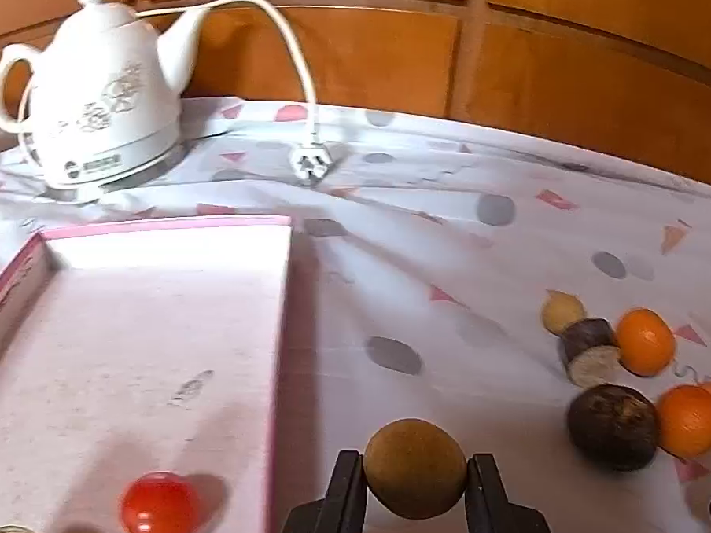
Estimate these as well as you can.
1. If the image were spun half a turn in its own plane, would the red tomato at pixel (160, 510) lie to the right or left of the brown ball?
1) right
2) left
1
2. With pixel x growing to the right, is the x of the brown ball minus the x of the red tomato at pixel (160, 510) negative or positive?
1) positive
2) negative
1
